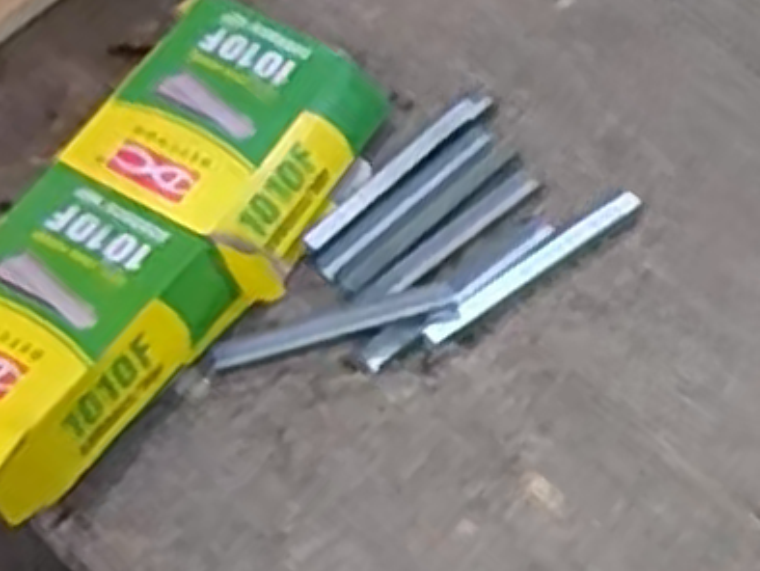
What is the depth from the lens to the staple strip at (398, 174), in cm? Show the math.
Edge pixels: (304, 247), (485, 95)
Actual size across the view ≈ 10.2 cm
Size in the image = √((485 − 304)² + (247 − 95)²) = 236 px
Focal length ≈ 1360 px
Distance = focal length × actual size / size in the image = 1360 × 10.2 / 236 = 58.8 cm
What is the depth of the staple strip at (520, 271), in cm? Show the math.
Edge pixels: (425, 340), (639, 196)
Actual size across the view ≈ 10.9 cm
Size in the image = √((639 − 425)² + (340 − 196)²) = 258 px
Distance = focal length × actual size / size in the image = 1360 × 10.9 / 258 = 57.5 cm
